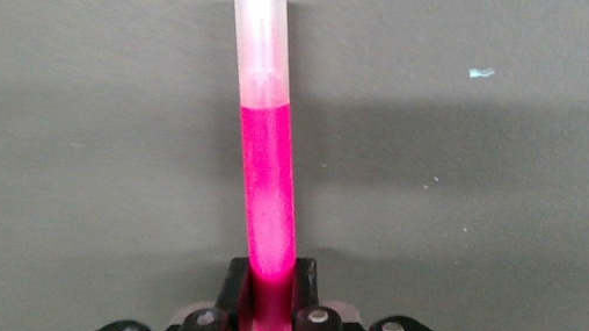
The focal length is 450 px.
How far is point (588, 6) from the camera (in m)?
0.15
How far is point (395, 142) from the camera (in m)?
0.17
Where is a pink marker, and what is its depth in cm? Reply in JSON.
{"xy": [259, 2], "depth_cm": 12.8}
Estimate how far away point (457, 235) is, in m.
0.17
